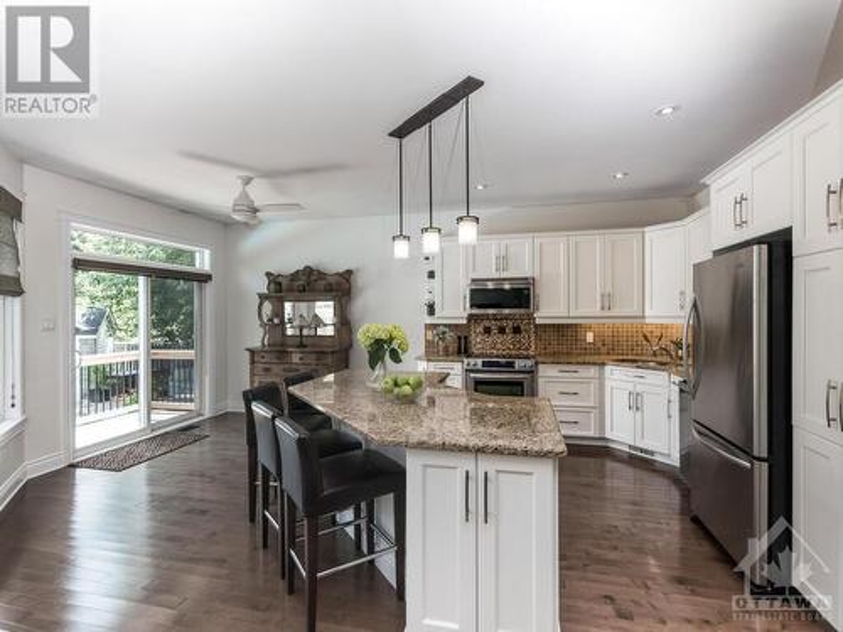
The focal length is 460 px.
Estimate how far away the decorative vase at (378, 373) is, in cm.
322.1
